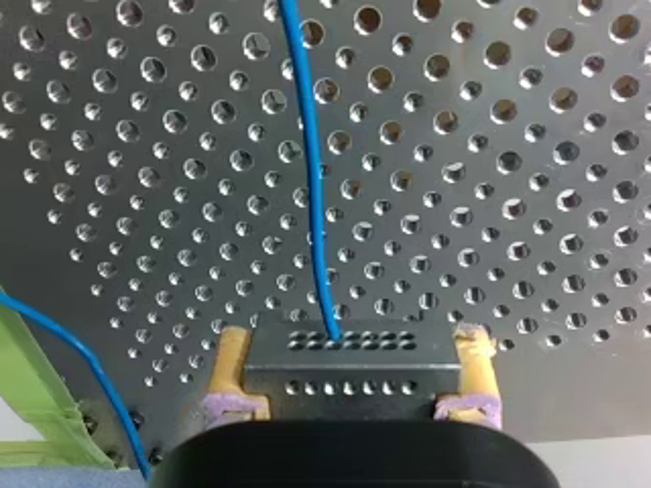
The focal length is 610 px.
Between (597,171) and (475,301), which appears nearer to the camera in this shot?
(597,171)

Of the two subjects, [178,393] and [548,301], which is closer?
[548,301]

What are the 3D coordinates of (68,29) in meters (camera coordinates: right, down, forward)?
(-0.092, -0.077, 0.225)

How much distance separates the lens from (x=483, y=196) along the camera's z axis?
23.8cm

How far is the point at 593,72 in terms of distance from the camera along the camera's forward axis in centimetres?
20.7

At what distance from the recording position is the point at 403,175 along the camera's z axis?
240 mm

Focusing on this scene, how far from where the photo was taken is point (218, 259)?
0.271 meters

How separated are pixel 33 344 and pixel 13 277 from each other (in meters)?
0.041

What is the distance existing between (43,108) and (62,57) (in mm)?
23

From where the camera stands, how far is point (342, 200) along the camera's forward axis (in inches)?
9.70

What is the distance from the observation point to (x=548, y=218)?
23.8 cm

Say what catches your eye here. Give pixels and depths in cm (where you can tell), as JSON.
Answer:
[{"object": "black connector", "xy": [350, 375]}, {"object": "perforated table", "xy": [572, 204], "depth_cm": 23.5}, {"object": "thin blue cable", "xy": [312, 184]}]

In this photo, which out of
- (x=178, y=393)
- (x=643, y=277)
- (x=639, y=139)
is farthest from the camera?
(x=178, y=393)

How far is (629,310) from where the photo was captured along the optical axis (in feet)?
0.841

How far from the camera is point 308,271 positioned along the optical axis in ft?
0.878

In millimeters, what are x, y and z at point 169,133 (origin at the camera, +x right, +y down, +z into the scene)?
(-60, -43, 242)

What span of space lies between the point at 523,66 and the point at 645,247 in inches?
3.55

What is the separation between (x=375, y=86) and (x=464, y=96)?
0.032m
